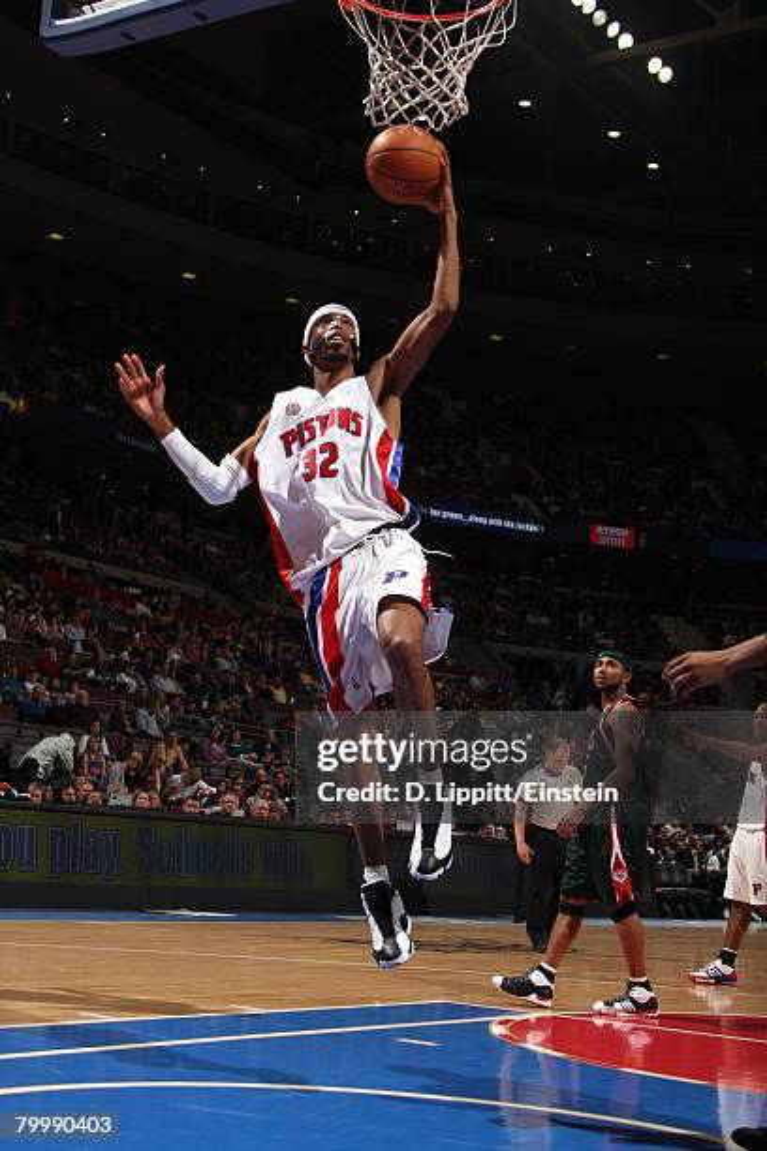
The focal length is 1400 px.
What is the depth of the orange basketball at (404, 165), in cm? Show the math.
Opposite edges: (404, 124), (404, 205)
Physical size ≈ 31.1 cm
Size in the image = 205 - 124 = 81 px
Distance from the camera = focal length * physical size / size in the image = 1400 * 31.1 / 81 = 537.5 cm
